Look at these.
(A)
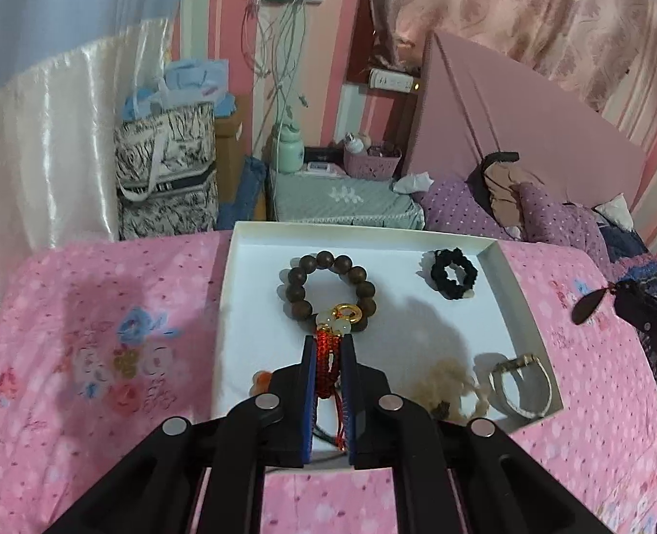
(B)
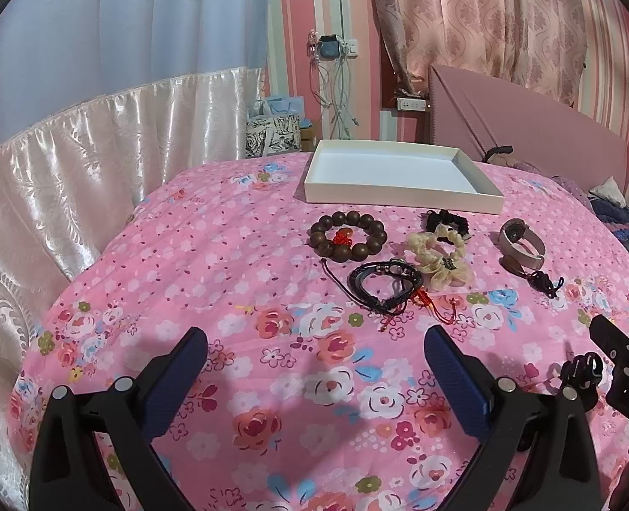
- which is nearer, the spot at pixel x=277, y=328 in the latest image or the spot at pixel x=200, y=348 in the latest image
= spot at pixel x=200, y=348 in the latest image
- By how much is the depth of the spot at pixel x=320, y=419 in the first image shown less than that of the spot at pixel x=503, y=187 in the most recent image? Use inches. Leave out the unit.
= 8.0
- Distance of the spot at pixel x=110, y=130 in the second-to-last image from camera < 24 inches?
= yes
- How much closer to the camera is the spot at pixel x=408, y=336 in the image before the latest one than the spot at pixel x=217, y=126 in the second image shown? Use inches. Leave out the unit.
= 14.7
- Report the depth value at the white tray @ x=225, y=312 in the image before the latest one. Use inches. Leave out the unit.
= 9.9
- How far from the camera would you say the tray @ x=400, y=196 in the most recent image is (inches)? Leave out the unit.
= 14.7
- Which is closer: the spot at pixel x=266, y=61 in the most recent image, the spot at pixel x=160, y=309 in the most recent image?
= spot at pixel x=160, y=309 in the most recent image
